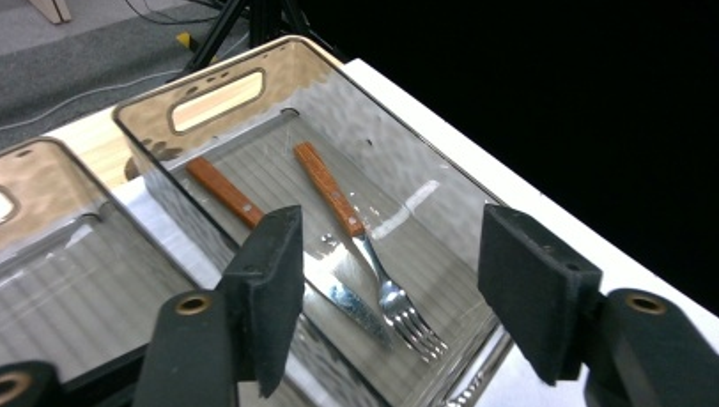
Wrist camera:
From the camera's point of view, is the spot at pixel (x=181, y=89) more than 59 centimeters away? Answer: no
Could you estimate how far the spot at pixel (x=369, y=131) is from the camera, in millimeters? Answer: 314 millimeters.
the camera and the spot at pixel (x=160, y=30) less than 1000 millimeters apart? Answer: no
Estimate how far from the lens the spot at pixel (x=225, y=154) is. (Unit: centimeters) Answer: Depth: 32.3 centimeters.
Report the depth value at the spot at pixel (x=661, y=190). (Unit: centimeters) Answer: It's about 82.3 centimeters away.
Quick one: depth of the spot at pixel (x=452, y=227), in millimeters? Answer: Roughly 305 millimeters.
